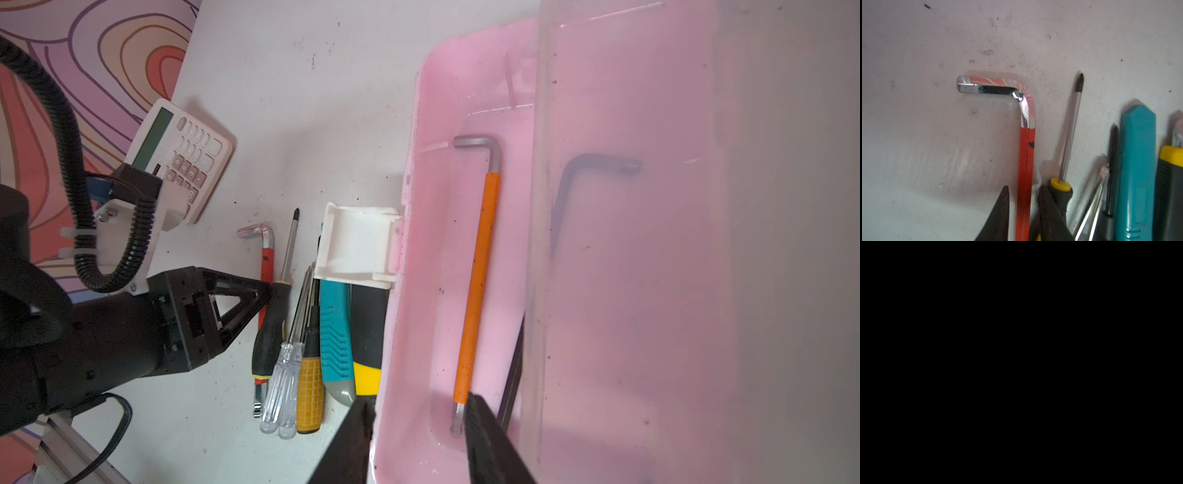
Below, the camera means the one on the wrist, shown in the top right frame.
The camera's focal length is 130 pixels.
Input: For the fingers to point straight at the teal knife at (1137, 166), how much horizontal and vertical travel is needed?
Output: 8.7 cm to the right; 1.2 cm up
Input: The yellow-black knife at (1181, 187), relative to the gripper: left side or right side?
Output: Right
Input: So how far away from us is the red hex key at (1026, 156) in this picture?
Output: About 9.2 cm
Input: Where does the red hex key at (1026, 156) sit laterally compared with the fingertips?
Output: 0.3 cm to the right
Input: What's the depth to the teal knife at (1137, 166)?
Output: About 10.1 cm
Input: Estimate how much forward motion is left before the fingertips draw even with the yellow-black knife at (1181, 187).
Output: About 0.7 cm
